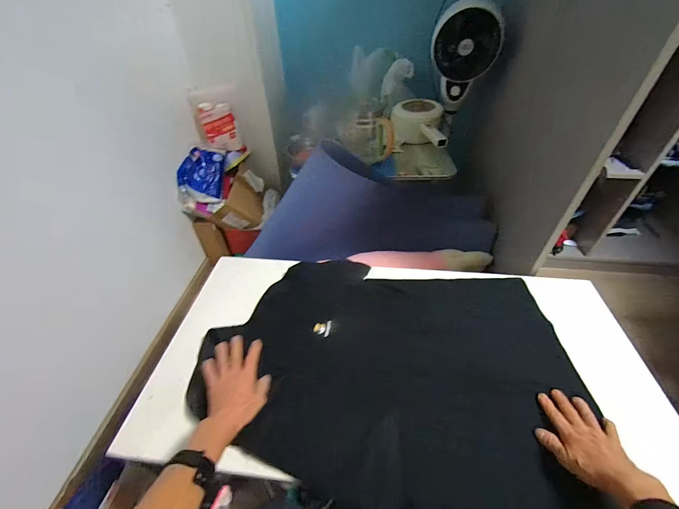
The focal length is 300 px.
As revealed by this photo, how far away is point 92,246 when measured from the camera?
667 mm

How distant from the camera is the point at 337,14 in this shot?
121.2 cm

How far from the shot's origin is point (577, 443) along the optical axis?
0.461 metres

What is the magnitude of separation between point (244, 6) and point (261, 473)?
132.2cm

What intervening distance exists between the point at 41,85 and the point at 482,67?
1222mm

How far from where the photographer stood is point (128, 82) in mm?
692

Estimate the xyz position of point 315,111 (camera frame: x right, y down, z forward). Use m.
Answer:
(-0.105, -0.619, 1.311)

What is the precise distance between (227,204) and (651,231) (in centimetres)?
181.3

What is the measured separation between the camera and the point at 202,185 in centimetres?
119.0

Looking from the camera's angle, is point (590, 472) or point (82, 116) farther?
point (82, 116)

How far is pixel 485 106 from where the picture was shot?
1.138 metres

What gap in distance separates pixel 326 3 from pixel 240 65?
16.88 inches

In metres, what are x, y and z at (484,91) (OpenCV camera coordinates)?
(0.536, -0.601, 1.119)

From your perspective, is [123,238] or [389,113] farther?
[389,113]

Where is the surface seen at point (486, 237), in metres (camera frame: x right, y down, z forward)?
(0.543, -0.065, 1.121)

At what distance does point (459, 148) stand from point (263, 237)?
0.892 m

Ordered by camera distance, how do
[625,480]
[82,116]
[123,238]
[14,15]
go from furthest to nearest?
1. [123,238]
2. [82,116]
3. [14,15]
4. [625,480]

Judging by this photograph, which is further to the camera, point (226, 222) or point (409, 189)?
point (226, 222)

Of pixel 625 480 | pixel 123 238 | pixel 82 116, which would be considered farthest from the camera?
pixel 123 238

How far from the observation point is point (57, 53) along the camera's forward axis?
0.517 m

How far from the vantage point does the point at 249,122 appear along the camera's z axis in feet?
4.194

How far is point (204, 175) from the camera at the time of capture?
1193 mm

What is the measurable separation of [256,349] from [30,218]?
42.4cm
